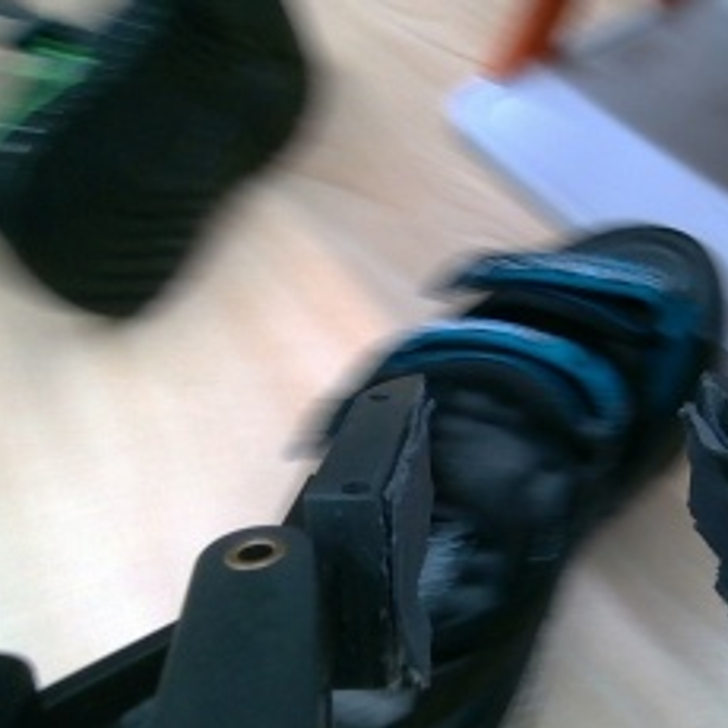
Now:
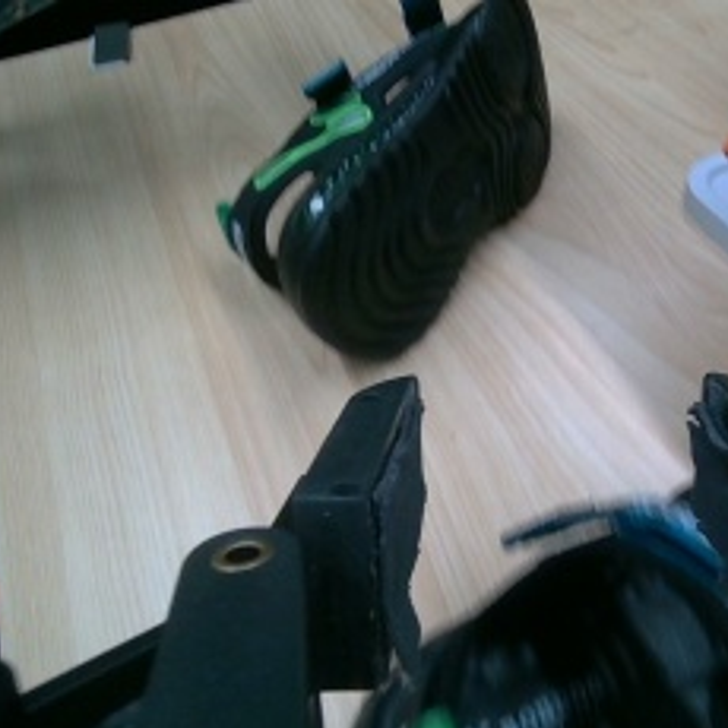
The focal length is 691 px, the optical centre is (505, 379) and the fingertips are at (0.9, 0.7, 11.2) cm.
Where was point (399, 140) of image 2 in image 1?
[108, 85]
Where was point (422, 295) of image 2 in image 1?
[158, 246]
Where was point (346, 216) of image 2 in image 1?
[53, 167]
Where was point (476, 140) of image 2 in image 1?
[204, 82]
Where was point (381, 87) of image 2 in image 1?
[115, 35]
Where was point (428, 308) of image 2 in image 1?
[168, 259]
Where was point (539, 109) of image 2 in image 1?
[281, 47]
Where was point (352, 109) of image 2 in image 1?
[60, 58]
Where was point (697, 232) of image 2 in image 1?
[463, 160]
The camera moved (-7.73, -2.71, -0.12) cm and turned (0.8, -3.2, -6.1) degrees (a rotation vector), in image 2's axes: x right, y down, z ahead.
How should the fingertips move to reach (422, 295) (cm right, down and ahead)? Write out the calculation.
Match in image 1: (158, 246)
Lens distortion: small
With the camera's turn undone = (158, 246) rotated by (-0.8, 3.2, 6.1) degrees = (221, 226)
Shift in x = 221 - 422 = -201 px
Pixels from centre = 221 - 505 = -284 px
Depth = (focal length * move right - pixels from centre * move ahead) / shift = (691 * (-7.73) - (-284) * (-0.12)) / (-201) = (-5341.43 - 34.08) / (-201) = -5375.51 / (-201) = 26.7 cm
Right of the camera = (x - centre x) * depth / focal length = (422 - 505) * 26.7 / 691 = -3.2 cm
Down from the camera = (y - centre y) * depth / focal length = (295 - 379) * 26.7 / 691 = -3.2 cm
From the fingertips = (right, down, depth) - fingertips = (-3.2, -3.2, 26.7) - (0.9, 0.7, 11.2) = (-4.1, -3.9, 15.5) cm
Would the fingertips close on that exact spot? no
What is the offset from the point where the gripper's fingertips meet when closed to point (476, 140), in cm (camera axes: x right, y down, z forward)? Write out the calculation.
Match in image 1: (204, 82)
Lens distortion: small
With the camera's turn undone = (204, 82) rotated by (-0.8, 3.2, 6.1) degrees = (282, 72)
Shift in x = 282 - 476 = -194 px
Pixels from centre = 282 - 505 = -223 px
Depth = (focal length * move right - pixels from centre * move ahead) / shift = (691 * (-7.73) - (-223) * (-0.12)) / (-194) = (-5341.43 - 26.76) / (-194) = -5368.19 / (-194) = 27.7 cm
Right of the camera = (x - centre x) * depth / focal length = (476 - 505) * 27.7 / 691 = -1.2 cm
Down from the camera = (y - centre y) * depth / focal length = (140 - 379) * 27.7 / 691 = -9.6 cm
From the fingertips = (right, down, depth) - fingertips = (-1.2, -9.6, 27.7) - (0.9, 0.7, 11.2) = (-2.1, -10.3, 16.5) cm
Would the fingertips close on that exact spot? no
